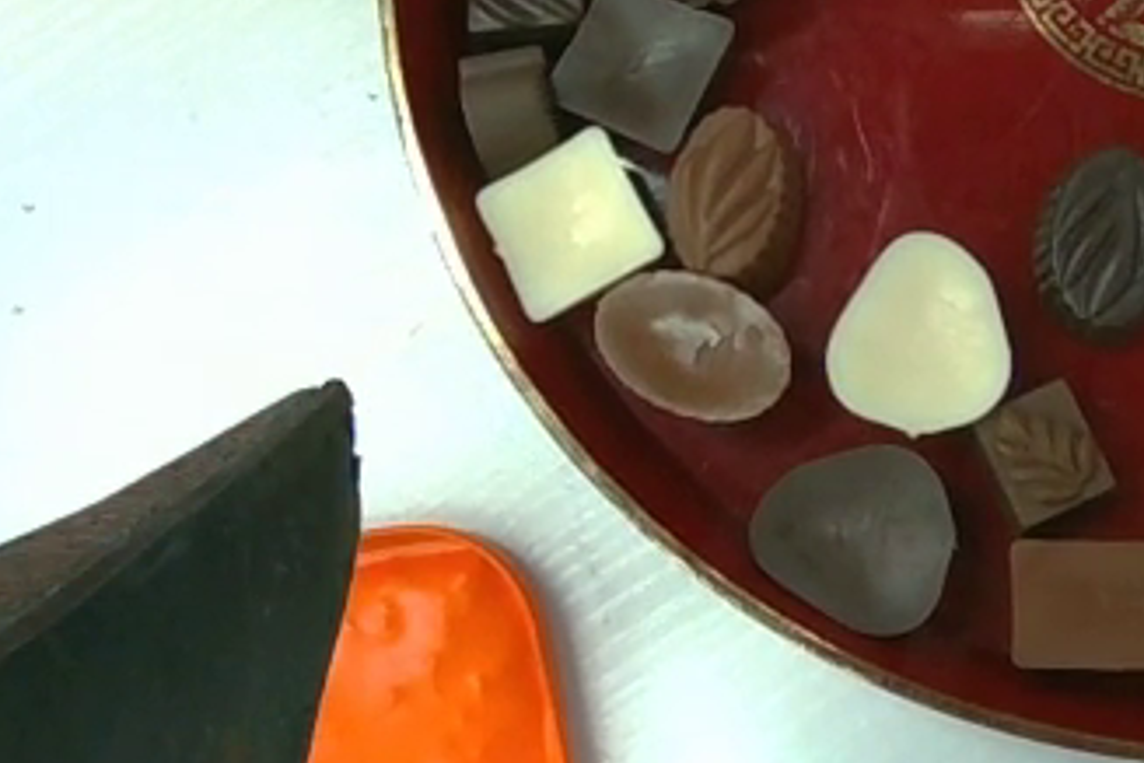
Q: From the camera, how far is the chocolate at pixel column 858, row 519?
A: Around 25.6cm.
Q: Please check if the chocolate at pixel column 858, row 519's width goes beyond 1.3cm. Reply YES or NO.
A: YES.
